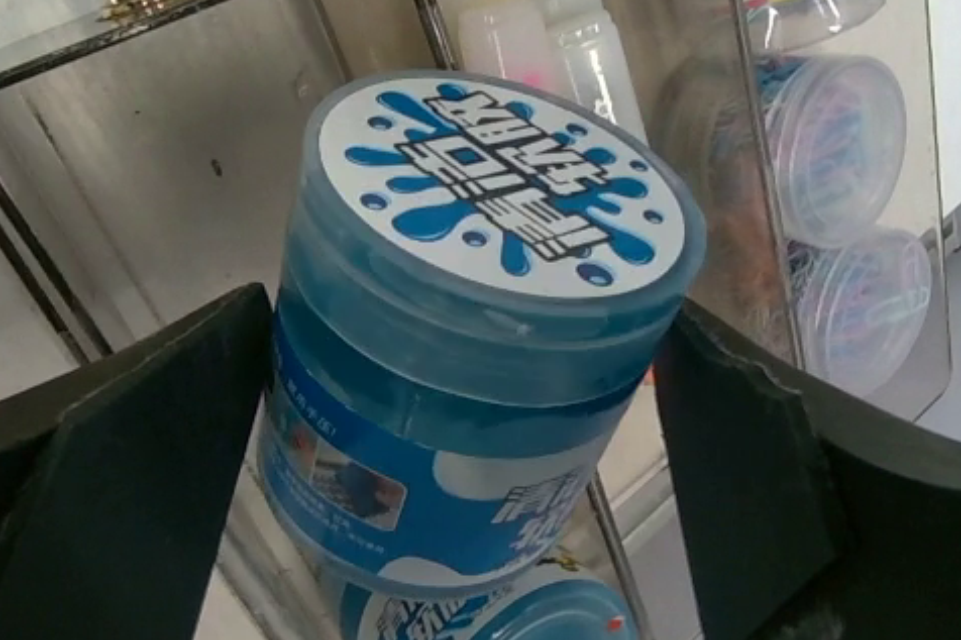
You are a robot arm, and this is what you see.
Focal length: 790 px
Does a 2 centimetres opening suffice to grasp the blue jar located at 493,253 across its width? No
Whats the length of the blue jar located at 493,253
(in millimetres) About 87 millimetres
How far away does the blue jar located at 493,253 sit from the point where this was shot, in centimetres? About 10.2 centimetres
